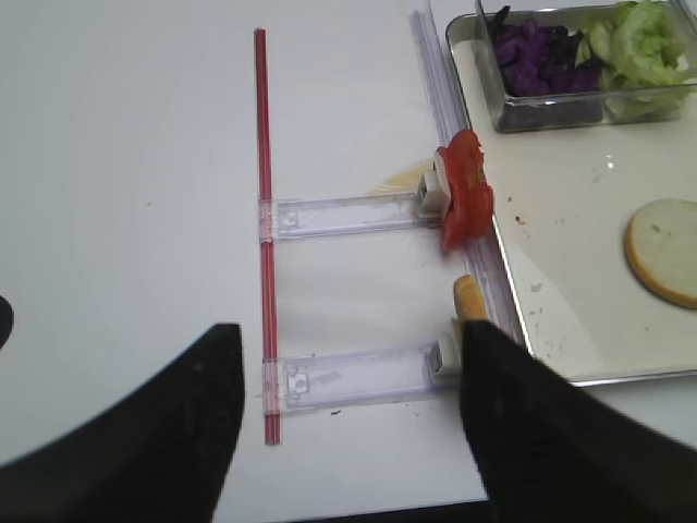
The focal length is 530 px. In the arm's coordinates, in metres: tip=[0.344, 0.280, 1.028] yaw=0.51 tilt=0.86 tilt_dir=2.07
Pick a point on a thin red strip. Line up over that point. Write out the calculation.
Thin red strip: at (272, 424)
Where the gripper would land: (343, 467)
Gap right in the picture ≈ -0.050 m
Gap up in the picture ≈ 0.028 m
Picture right, in the arm's axes = (cos(yaw), sin(yaw)) = (cos(0.51), sin(0.51)) = (0.873, 0.488)
Picture up, in the arm's axes = (-sin(yaw), cos(yaw)) = (-0.488, 0.873)
Move = gap right × picture right + gap up × picture up = -0.050 × (0.873, 0.488) + 0.028 × (-0.488, 0.873) = (-0.057, 0.000) m
Goal = tip + move = (0.344, 0.280) + (-0.057, 0.000) = (0.287, 0.280) m
Length of the move = √((-0.057)² + 0.000²) = 0.057 m
Already lined up (within 0.02 m)? 0.057 ≥ 0.02, so no
